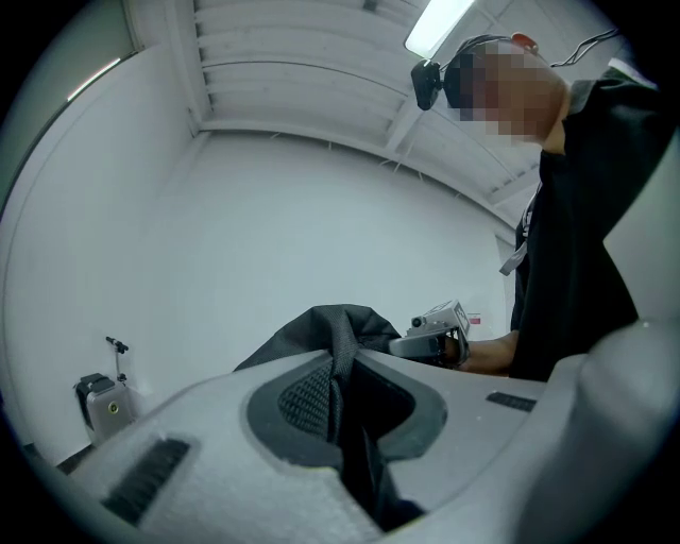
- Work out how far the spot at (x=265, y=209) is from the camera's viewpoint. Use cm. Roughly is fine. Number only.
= 100
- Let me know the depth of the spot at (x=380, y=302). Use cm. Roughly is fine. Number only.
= 110
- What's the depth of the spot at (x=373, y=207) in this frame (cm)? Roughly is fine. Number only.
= 124
